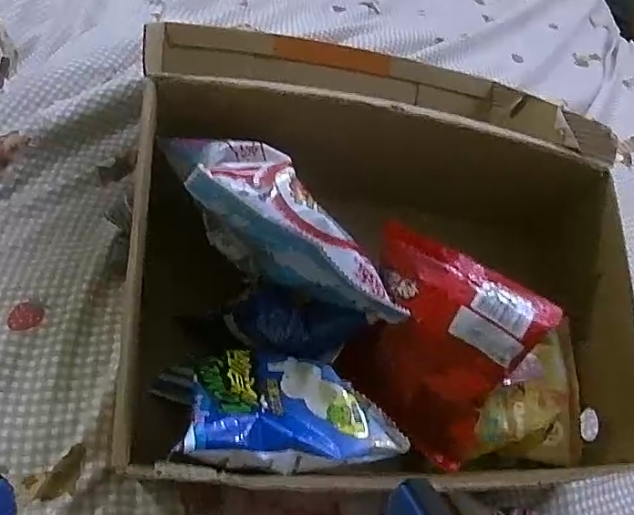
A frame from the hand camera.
I'm trying to figure out if the blue bag @ (277,416) or the spot at pixel (109,293) is closer to the camera. Which?
The blue bag @ (277,416), I think.

Please tell me the depth of the white-and-blue bag @ (277,224) as seen from the camera.
About 23.0 cm from the camera.

